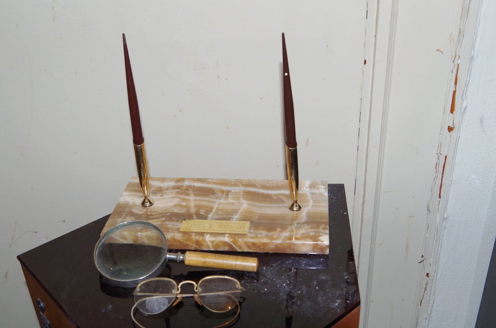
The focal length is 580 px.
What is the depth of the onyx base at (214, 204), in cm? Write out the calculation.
Opposite edges: (112, 210), (329, 219)
Actual size ≈ 25.9 cm
Size in the image = √((329 - 112)² + (219 - 210)²) = 217 px
Depth = focal length · actual size / size in the image = 580 · 25.9 / 217 = 69.2 cm
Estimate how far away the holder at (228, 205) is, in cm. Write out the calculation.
Opposite edges: (111, 212), (329, 218)
Actual size ≈ 26.0 cm
Size in the image = √((329 - 111)² + (218 - 212)²) = 218 px
Depth = focal length · actual size / size in the image = 580 · 26.0 / 218 = 69.2 cm
